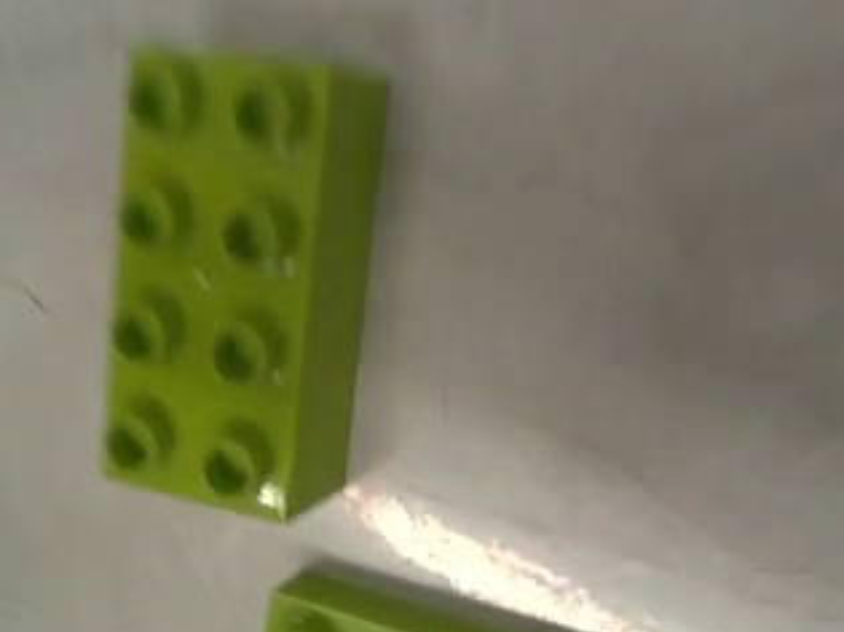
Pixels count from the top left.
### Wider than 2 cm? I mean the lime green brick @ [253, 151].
Yes.

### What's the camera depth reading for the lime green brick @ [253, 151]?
13.7 cm.

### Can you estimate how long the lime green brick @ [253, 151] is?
6.0 cm.

